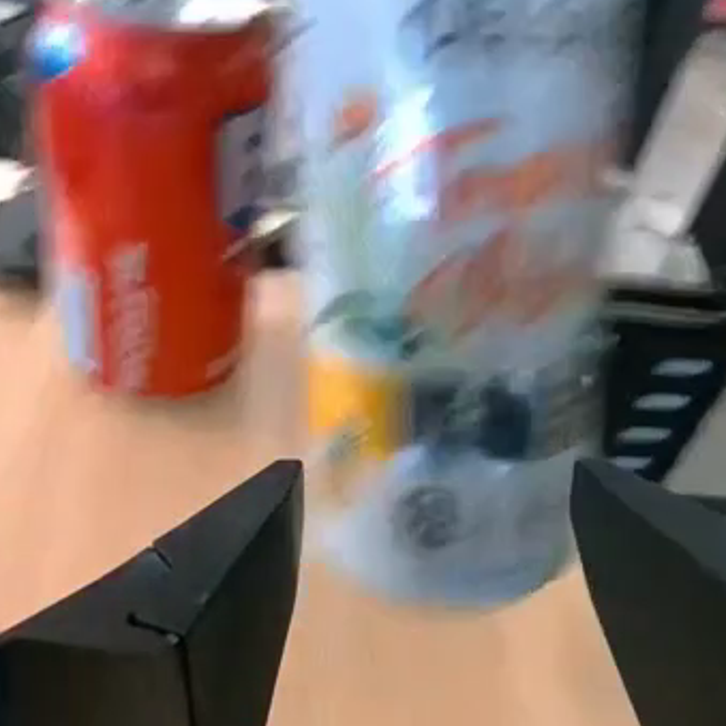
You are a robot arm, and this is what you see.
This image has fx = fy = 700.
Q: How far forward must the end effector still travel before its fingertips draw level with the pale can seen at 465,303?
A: 1.0 cm.
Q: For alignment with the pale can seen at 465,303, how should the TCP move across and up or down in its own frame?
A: Right: 0.3 cm; up: 2.8 cm.
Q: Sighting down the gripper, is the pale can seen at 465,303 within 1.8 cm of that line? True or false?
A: False.
